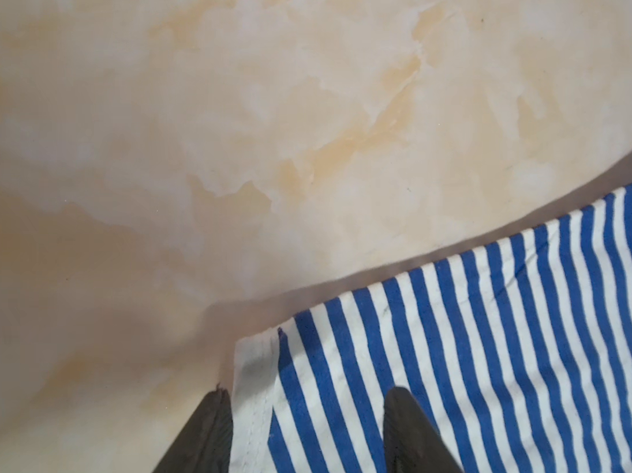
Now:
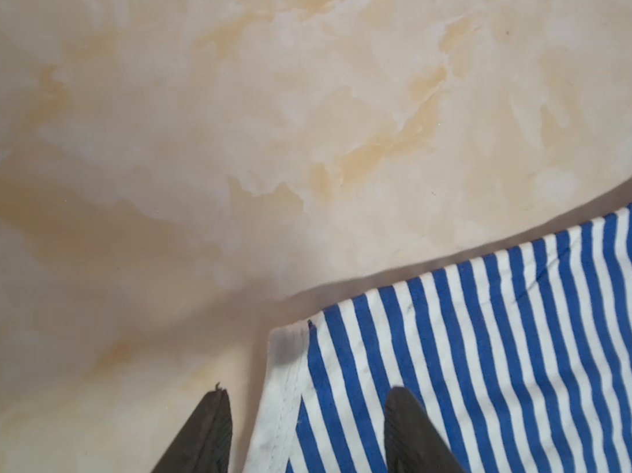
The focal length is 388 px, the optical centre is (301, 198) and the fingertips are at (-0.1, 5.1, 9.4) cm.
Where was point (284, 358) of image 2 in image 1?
[253, 369]
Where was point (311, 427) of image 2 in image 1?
[284, 440]
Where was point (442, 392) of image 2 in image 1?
[421, 395]
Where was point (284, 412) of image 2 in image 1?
[255, 427]
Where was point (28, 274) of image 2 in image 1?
out of view
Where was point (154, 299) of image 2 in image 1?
[109, 312]
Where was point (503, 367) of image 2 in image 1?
[482, 367]
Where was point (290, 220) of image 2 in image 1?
[257, 222]
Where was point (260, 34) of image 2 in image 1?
[220, 21]
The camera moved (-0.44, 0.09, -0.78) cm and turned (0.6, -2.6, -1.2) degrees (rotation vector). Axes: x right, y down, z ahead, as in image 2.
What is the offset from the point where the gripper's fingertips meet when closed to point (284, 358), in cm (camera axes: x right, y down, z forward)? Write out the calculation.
In image 1: (253, 369)
Lens distortion: small
Corrected for the turn = (253, 369) rotated by (-0.6, 2.6, 1.2) degrees = (267, 372)
Disparity in x = 267 − 284 = -17 px
Pixels from centre = 267 − 301 = -34 px
Depth = (focal length × move right − pixels from centre × move ahead) / disparity = (388 × (-0.44) − (-34) × (-0.78)) / (-17) = (-170.72 − 26.52) / (-17) = -197.24 / (-17) = 11.6 cm
Right of the camera ≈ -0.5 cm
Down from the camera ≈ 4.5 cm
From the fingertips = (right, down, depth) − fingertips = (-0.5, 4.5, 11.6) − (-0.1, 5.1, 9.4) = (-0.4, -0.6, 2.2) cm
Would the fingertips close on that exact spot? no
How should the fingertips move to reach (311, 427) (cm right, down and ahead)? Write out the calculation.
In image 1: (284, 440)
Lens distortion: small
Corrected for the turn = (284, 440) rotated by (-0.6, 2.6, 1.2) degrees = (296, 445)
Disparity in y = 445 − 427 = 18 px
Pixels from centre = 445 − 198 = 247 px
Depth = (focal length × move down − pixels from centre × move ahead) / disparity = (388 × 0.09 − 247 × (-0.78)) / 18 = (34.92 − (-192.66)) / 18 = 227.58 / 18 = 12.6 cm
Right of the camera ≈ 0.3 cm
Down from the camera ≈ 6.9 cm
From the fingertips = (right, down, depth) − fingertips = (0.3, 6.9, 12.6) − (-0.1, 5.1, 9.4) = (0.4, 1.8, 3.2) cm
Would the fingertips close on that exact spot? no
